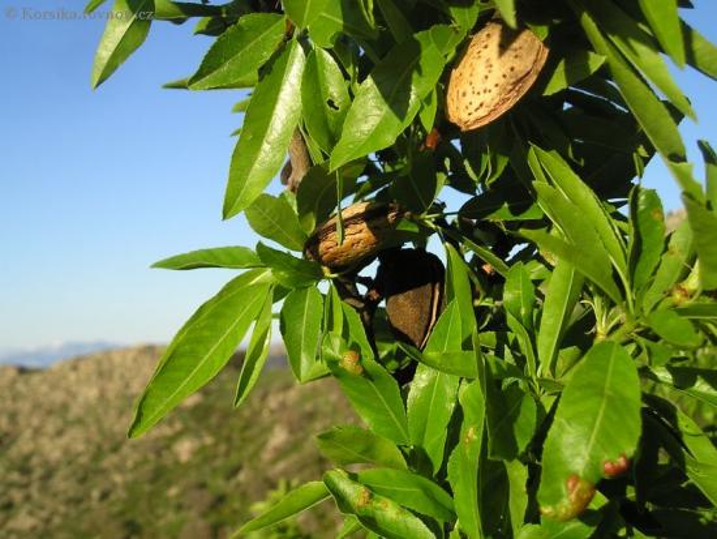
camera range to the narrow pointed leaf at (589, 430): 25.0 cm
range to the green leaf at (266, 131): 30.9 cm
camera depth of the unripe almond fruit at (493, 75): 28.4 cm
